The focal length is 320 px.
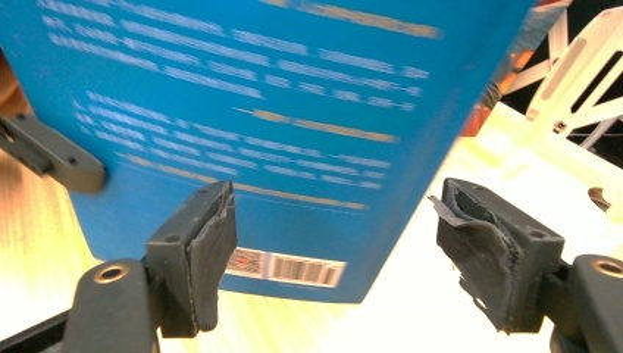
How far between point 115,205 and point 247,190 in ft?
0.233

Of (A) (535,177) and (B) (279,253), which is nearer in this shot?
(B) (279,253)

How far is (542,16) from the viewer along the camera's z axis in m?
0.276

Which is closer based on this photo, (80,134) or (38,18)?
(38,18)

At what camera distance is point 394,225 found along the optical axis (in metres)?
0.153

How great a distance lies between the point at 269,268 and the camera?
17.7 centimetres

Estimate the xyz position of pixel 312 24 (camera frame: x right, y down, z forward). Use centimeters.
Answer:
(0.0, -4.7, 9.9)

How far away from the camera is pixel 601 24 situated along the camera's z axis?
251mm

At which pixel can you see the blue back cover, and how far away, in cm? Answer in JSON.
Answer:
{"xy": [279, 111], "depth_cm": 11.8}

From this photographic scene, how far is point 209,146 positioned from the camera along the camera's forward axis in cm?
13.0

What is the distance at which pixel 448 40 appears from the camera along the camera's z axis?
99 millimetres

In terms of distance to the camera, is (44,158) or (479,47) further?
(44,158)

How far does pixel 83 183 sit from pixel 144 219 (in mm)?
34

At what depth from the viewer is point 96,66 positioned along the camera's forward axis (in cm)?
11.4

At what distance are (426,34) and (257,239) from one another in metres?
0.117

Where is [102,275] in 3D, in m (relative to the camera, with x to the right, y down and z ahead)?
(-0.041, 0.019, 0.062)

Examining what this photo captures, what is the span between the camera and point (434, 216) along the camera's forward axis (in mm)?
266

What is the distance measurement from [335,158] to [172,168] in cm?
7.1
